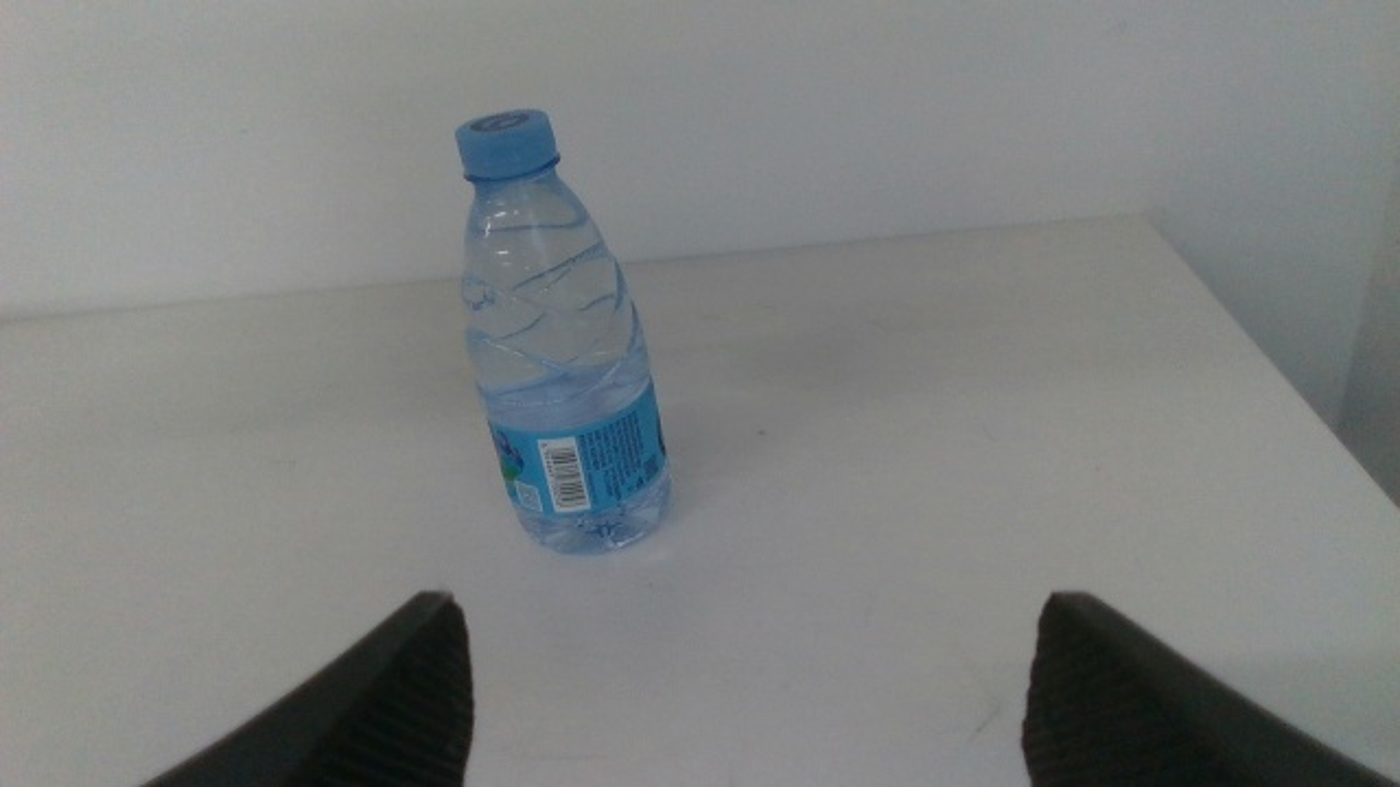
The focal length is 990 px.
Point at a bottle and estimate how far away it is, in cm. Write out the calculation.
Location: (556, 346)
Endpoints: (498, 114), (607, 548)
Apparent size = √((607 − 498)² + (548 − 114)²) = 447 px
Real size ≈ 16.6 cm
Distance from the camera = focal length × real size / apparent size = 990 × 16.6 / 447 = 36.8 cm
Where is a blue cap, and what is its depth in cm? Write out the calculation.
Location: (504, 141)
Endpoints: (463, 155), (552, 133)
Apparent size = √((552 − 463)² + (155 − 133)²) = 92 px
Real size ≈ 3.0 cm
Distance from the camera = focal length × real size / apparent size = 990 × 3.0 / 92 = 32.3 cm
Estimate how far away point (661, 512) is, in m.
0.400
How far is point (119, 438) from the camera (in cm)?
52.5
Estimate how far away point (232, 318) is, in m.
0.650
